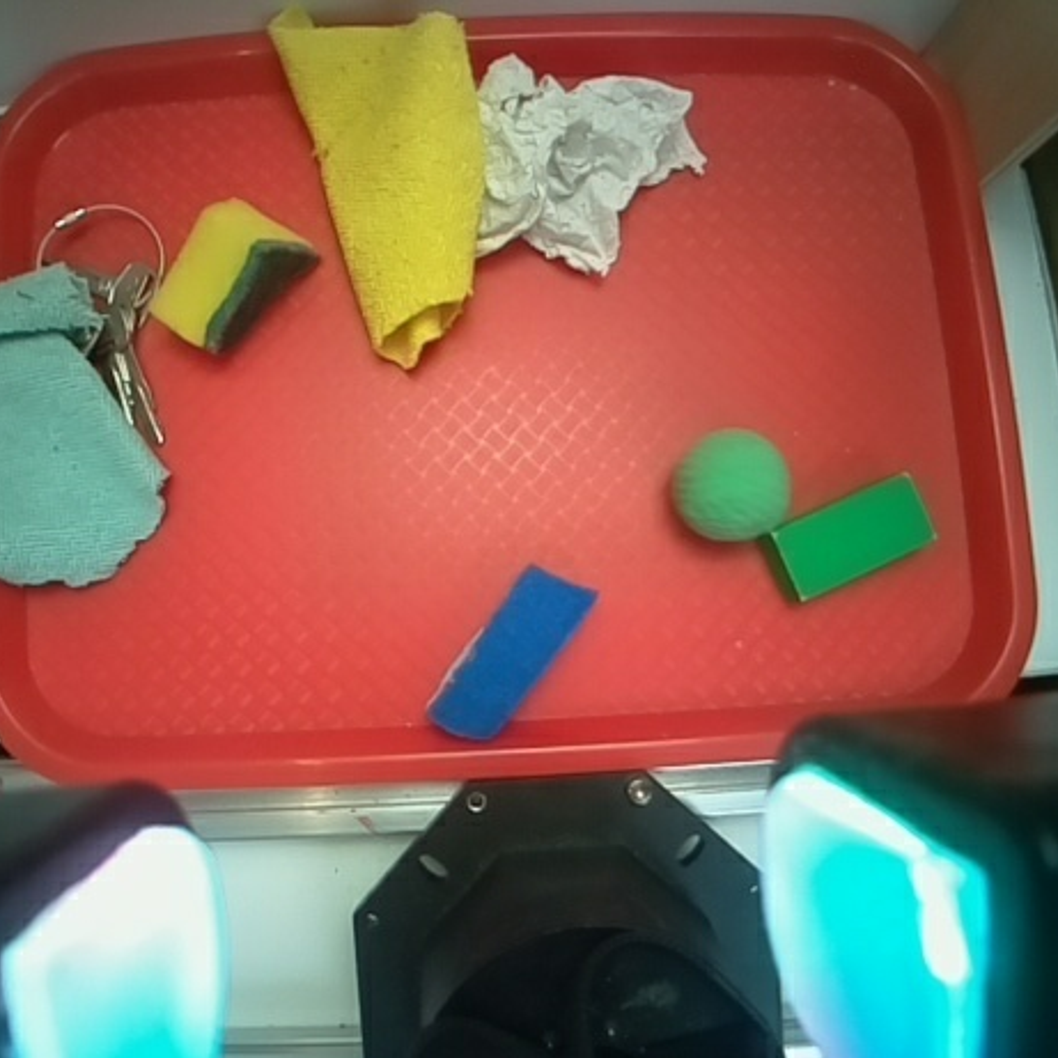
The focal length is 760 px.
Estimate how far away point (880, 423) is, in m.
0.313
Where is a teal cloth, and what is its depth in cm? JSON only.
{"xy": [33, 448], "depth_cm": 29.7}
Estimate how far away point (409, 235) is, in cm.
29.9
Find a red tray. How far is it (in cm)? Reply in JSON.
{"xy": [377, 666], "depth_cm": 30.1}
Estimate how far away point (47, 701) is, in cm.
29.8
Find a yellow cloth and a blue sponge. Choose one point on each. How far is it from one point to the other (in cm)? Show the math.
Yellow cloth: pixel (391, 159), depth ≈ 30.2 cm
Blue sponge: pixel (512, 652), depth ≈ 28.4 cm
Gap in the image plane ≈ 20.3 cm
Depth gap = 30.2 - 28.4 = 1.8 cm
Straight-line distance = sqrt(gap in the image plane^2 + depth gap^2) = sqrt(20.3^2 + 1.8^2) = 20.4 cm
